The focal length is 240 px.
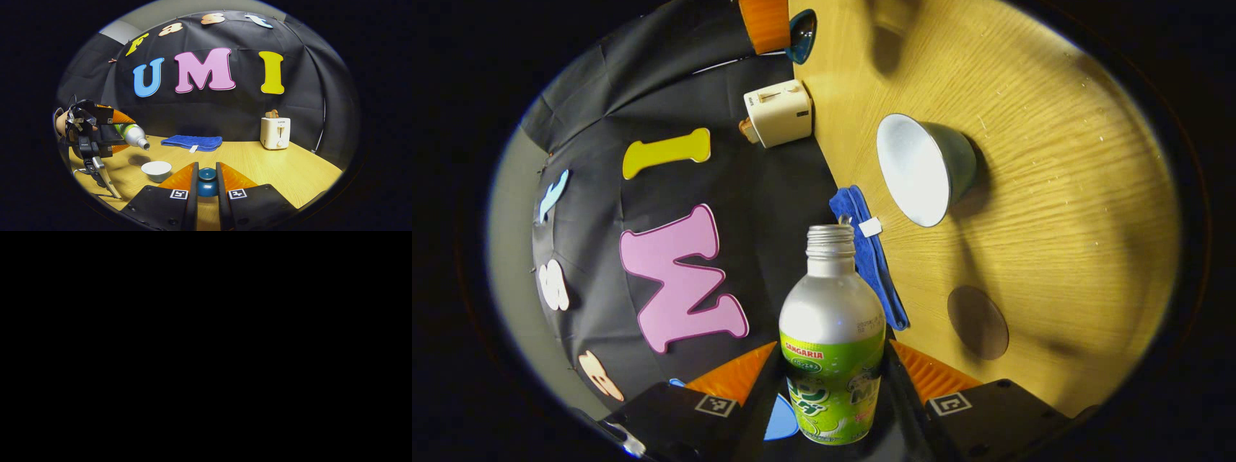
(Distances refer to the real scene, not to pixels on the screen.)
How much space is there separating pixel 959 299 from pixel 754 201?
50.6 centimetres

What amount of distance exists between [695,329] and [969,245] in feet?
1.807

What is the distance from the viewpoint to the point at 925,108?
15.2cm

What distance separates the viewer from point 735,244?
0.516 meters

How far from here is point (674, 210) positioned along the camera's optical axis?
0.508 m

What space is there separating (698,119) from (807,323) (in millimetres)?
785

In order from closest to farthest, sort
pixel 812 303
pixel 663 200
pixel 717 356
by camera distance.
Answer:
pixel 812 303 < pixel 717 356 < pixel 663 200

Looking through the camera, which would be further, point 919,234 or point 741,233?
point 741,233

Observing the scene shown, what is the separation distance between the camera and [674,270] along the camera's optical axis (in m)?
0.459

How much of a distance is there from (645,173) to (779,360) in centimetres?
71.2

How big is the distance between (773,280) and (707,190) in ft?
1.038

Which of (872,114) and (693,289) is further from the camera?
(693,289)

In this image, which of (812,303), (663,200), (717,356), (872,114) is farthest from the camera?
(663,200)

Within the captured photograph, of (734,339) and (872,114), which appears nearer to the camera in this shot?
(872,114)

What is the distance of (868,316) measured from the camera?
10.5cm

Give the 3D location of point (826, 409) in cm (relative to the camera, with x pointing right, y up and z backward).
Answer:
(0.0, -11.6, -9.5)

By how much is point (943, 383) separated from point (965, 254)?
0.142m

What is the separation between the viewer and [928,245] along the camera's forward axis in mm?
246

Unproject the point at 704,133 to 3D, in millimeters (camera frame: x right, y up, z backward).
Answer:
(-372, 350, -592)

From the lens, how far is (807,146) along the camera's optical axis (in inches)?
25.50

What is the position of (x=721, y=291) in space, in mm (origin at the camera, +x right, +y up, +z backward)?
(-233, -153, -467)

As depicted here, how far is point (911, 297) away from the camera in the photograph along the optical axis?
13.74 inches

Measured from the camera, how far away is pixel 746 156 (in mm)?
602
